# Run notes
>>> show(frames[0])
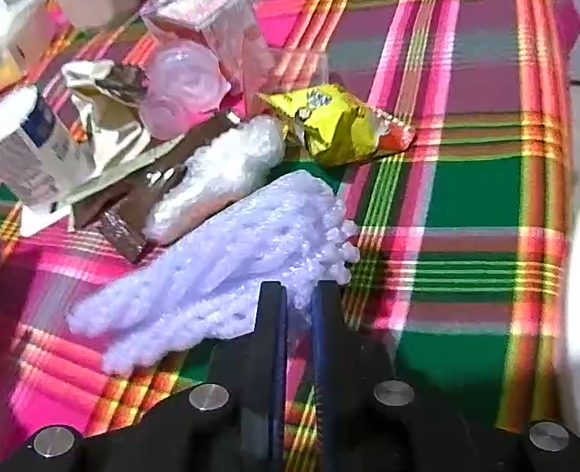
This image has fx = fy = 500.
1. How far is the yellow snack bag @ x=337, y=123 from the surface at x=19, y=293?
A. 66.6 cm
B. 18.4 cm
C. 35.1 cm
B
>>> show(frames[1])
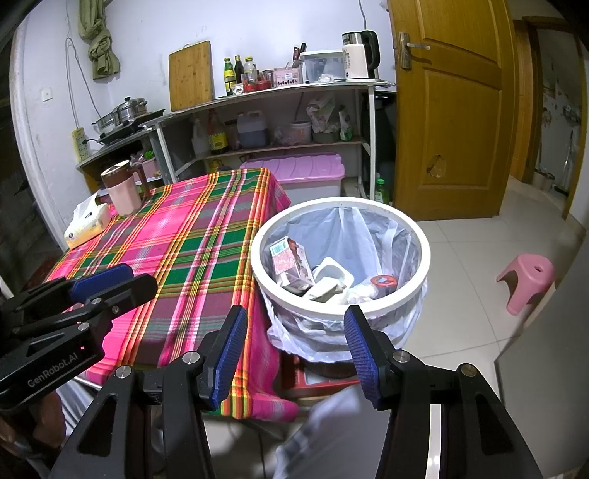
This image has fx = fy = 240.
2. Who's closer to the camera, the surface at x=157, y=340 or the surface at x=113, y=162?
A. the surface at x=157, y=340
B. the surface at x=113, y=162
A
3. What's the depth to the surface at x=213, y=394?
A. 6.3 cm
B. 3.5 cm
A
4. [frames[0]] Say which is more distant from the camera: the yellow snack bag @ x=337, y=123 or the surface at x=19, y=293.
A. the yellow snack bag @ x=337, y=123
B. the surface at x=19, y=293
B
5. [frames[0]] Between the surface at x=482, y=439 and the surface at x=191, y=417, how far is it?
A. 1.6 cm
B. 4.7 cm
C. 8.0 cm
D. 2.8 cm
B
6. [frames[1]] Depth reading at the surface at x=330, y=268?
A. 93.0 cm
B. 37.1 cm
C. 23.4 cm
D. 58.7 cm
B
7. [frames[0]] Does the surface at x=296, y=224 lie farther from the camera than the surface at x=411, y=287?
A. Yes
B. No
B
